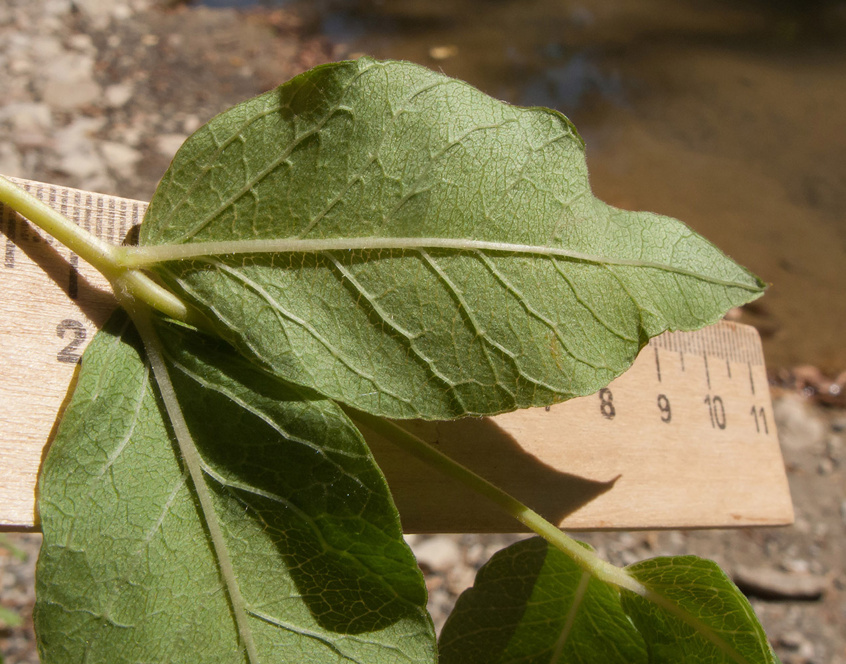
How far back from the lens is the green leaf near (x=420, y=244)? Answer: 10.8 centimeters
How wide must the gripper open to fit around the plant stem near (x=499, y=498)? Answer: 0.2 centimeters
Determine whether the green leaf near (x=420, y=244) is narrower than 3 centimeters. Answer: nope
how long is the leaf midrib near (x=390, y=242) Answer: 7.6 centimeters
